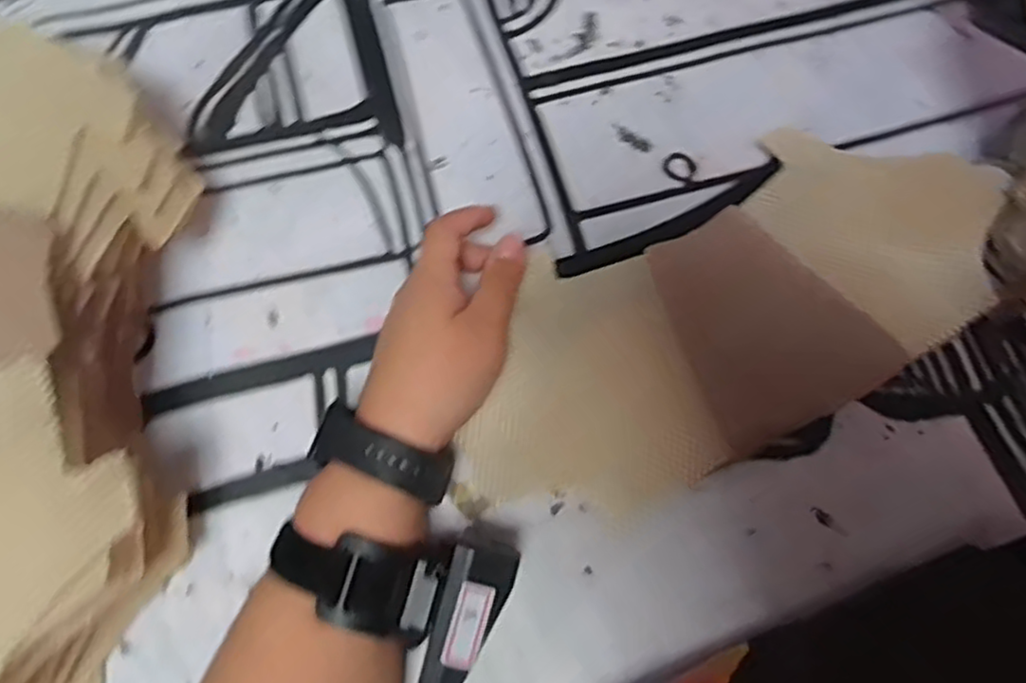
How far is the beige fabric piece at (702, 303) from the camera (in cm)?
37.9
